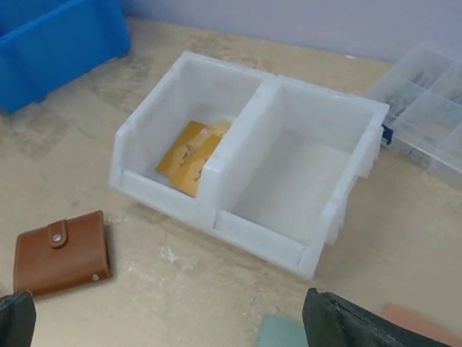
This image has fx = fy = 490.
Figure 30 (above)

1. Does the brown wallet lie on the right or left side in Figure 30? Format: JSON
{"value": "left"}
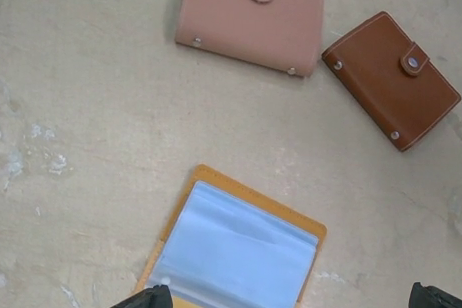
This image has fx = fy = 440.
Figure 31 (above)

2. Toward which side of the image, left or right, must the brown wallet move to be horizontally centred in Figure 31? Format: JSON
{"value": "left"}
